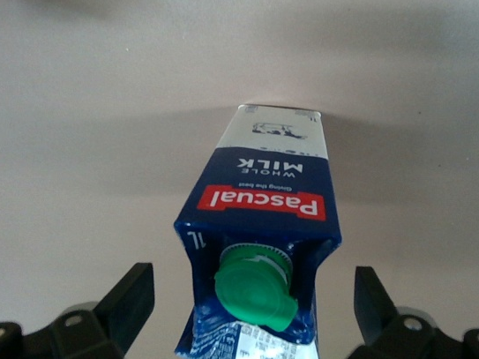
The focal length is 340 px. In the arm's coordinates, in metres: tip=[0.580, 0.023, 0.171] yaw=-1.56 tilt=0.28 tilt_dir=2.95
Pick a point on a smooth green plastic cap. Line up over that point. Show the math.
Smooth green plastic cap: at (252, 279)
Going straight down, the gripper lands at: (254, 284)
Error right in the picture ≈ 0.003 m
Error up in the picture ≈ 0.025 m
Picture right, in the arm's axes = (cos(yaw), sin(yaw)) = (cos(-1.56), sin(-1.56)) = (0.011, -1.000)
Picture up, in the arm's axes = (-sin(yaw), cos(yaw)) = (1.000, 0.011)
Move = error right · picture right + error up · picture up = 0.003 · (0.011, -1.000) + 0.025 · (1.000, 0.011) = (0.025, -0.003) m
Goal = tip + move = (0.580, 0.023) + (0.025, -0.003) = (0.605, 0.020) m
Distance to move = √(0.025² + (-0.003)²) = 0.025 m
Lined up to begin with (within 0.02 m)? 0.025 ≥ 0.02, so no
